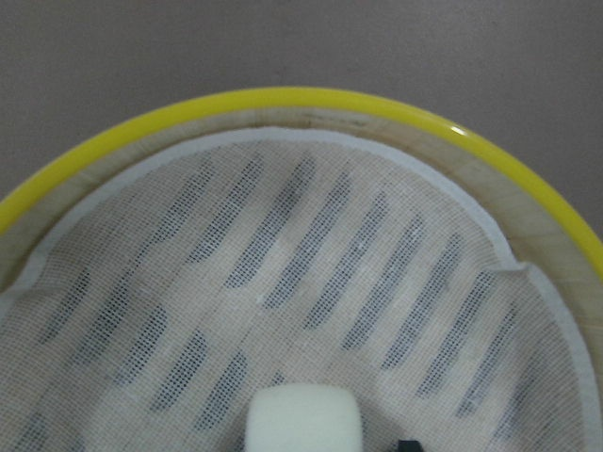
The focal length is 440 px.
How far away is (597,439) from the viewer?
148mm

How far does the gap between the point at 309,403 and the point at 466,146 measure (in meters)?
0.096

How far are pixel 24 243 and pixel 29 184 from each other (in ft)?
0.084

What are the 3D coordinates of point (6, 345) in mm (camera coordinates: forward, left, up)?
(138, 93, -37)

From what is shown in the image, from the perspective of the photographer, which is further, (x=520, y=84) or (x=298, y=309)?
(x=520, y=84)

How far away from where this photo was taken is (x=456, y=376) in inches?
6.34

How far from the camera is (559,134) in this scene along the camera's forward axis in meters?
0.197

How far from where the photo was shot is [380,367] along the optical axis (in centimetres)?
15.8

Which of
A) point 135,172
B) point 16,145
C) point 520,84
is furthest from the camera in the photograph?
point 520,84

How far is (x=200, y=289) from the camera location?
6.12 inches

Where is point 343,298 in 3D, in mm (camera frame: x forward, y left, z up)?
(160, -15, -26)

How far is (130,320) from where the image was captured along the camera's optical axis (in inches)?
5.98

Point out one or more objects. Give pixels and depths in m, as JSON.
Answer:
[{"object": "cream-white bun", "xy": [303, 420], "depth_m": 0.126}]

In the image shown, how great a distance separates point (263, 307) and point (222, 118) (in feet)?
0.219

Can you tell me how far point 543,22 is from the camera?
0.202m

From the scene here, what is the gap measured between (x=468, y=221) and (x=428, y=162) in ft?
0.091

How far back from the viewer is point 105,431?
147 millimetres

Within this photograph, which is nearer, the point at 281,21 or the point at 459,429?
the point at 459,429
